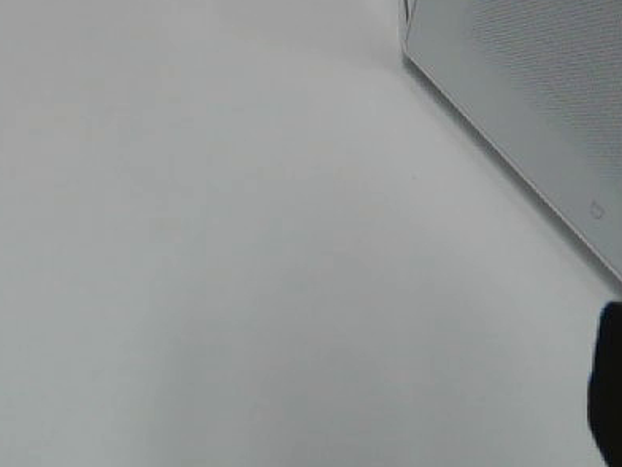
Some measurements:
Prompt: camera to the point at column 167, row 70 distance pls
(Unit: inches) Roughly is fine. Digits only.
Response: 21

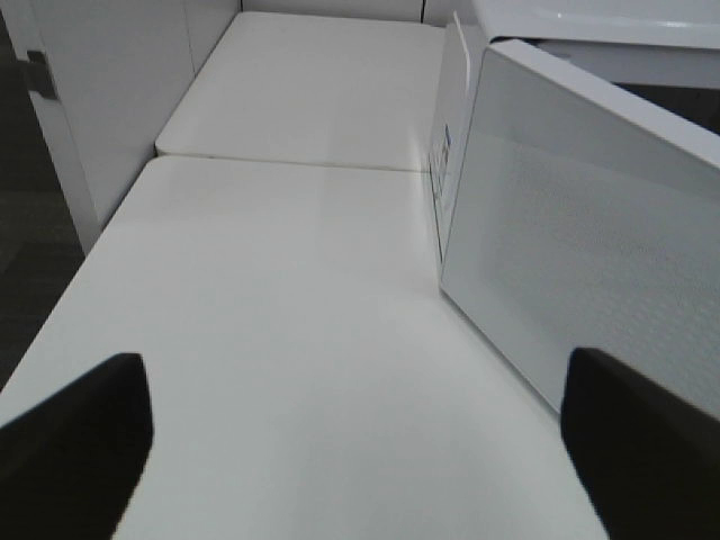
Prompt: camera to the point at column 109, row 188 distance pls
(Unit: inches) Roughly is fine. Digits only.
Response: 27

